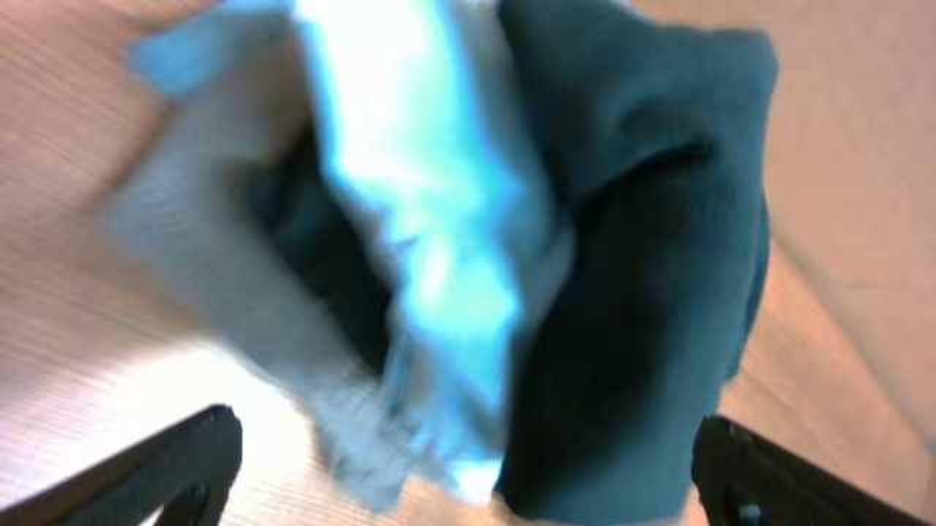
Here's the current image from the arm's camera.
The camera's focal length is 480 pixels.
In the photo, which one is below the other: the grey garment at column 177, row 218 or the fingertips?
the fingertips
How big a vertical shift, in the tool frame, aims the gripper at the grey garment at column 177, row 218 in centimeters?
0.5 centimeters up
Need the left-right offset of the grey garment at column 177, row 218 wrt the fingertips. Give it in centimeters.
11.7 centimeters left
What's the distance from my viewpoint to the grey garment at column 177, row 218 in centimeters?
18.9 centimeters
